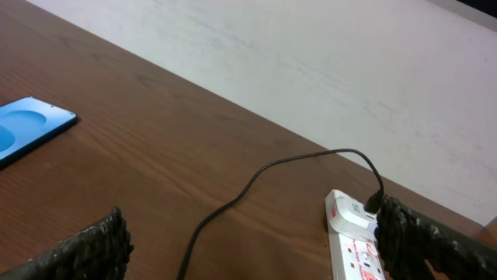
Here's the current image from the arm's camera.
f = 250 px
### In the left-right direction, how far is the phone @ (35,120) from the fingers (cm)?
It comes to 26.7 centimetres to the left.

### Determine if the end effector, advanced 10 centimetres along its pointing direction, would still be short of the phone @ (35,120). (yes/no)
Yes.

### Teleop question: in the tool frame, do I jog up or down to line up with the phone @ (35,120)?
It's down.

